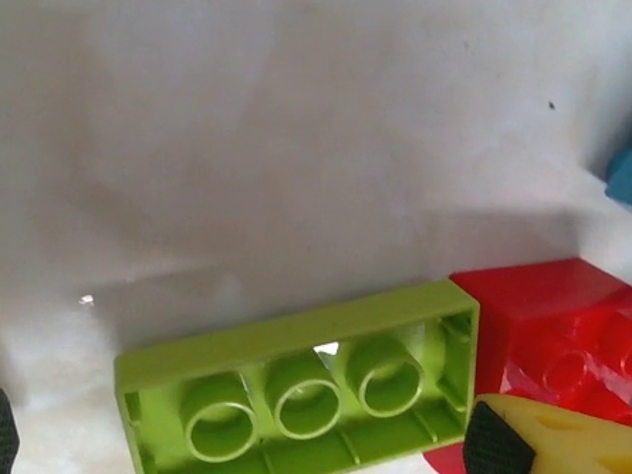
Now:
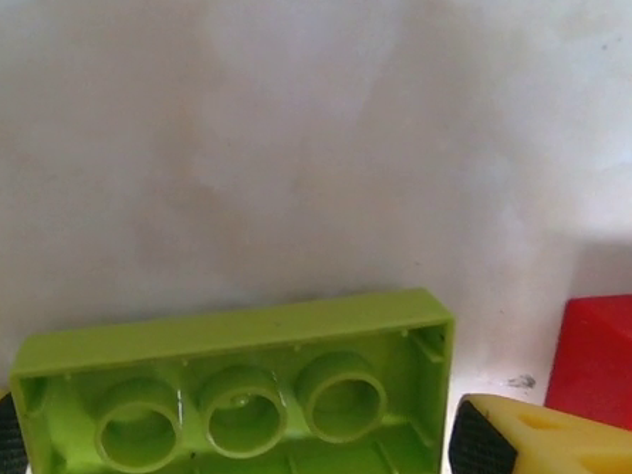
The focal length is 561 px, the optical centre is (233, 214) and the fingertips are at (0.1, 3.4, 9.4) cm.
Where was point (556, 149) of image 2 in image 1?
[430, 138]
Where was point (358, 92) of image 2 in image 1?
[242, 93]
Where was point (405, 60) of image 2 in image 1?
[284, 61]
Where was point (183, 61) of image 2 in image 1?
[71, 68]
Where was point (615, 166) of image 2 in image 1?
[484, 152]
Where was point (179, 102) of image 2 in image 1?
[71, 108]
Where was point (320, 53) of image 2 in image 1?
[203, 57]
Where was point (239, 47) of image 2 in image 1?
[124, 53]
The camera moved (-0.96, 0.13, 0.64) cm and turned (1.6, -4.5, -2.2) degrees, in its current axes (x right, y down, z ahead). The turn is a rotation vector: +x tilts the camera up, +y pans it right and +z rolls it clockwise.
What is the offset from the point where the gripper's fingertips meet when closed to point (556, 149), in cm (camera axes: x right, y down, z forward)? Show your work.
Match in image 1: (430, 138)
Lens distortion: small
With the camera's turn undone = (430, 138) rotated by (-1.6, 4.5, 2.2) degrees = (483, 160)
Disparity in x = 483 - 556 = -73 px
Pixels from centre = 483 - 233 = 250 px
Depth = (focal length · move right - pixels from centre · move ahead) / disparity = (561 · (-0.96) - 250 · 0.64) / (-73) = (-538.56 - 160) / (-73) = -698.56 / (-73) = 9.6 cm
Right of the camera = (x - centre x) · depth / focal length = (556 - 233) · 9.6 / 561 = 5.5 cm
Down from the camera = (y - centre y) · depth / focal length = (149 - 214) · 9.6 / 561 = -1.1 cm
From the fingertips = (right, down, depth) - fingertips = (5.5, -1.1, 9.6) - (0.1, 3.4, 9.4) = (5.4, -4.5, 0.2) cm
Is that point where the fingertips would close? no
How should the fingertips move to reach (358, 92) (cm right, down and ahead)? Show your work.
Match in image 1: (242, 93)
Lens distortion: small
With the camera's turn undone = (242, 93) rotated by (-1.6, 4.5, 2.2) degrees = (290, 110)
Disparity in x = 290 - 358 = -68 px
Pixels from centre = 290 - 233 = 57 px
Depth = (focal length · move right - pixels from centre · move ahead) / disparity = (561 · (-0.96) - 57 · 0.64) / (-68) = (-538.56 - 36.48) / (-68) = -575.04 / (-68) = 8.5 cm
Right of the camera = (x - centre x) · depth / focal length = (358 - 233) · 8.5 / 561 = 1.9 cm
Down from the camera = (y - centre y) · depth / focal length = (92 - 214) · 8.5 / 561 = -1.8 cm
From the fingertips = (right, down, depth) - fingertips = (1.9, -1.8, 8.5) - (0.1, 3.4, 9.4) = (1.8, -5.2, -0.9) cm
Is that point where the fingertips would close? no
